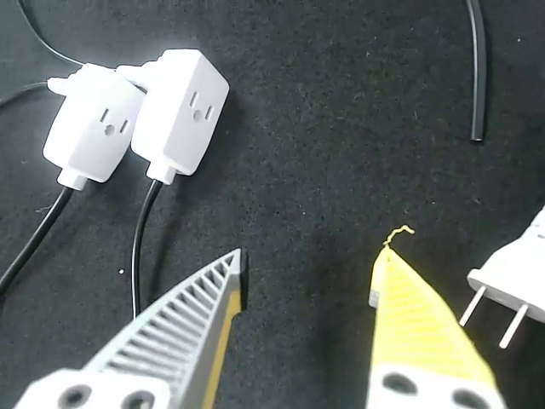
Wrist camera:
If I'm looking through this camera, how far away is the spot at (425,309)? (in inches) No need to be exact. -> The depth is 4 in.
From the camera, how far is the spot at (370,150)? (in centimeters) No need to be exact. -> Close to 16 cm.
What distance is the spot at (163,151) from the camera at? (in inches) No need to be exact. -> The depth is 6 in.
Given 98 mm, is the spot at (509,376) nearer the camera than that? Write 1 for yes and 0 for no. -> 0
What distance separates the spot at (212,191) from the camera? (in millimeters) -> 177 mm.
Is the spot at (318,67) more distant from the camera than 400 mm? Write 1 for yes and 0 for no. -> 0
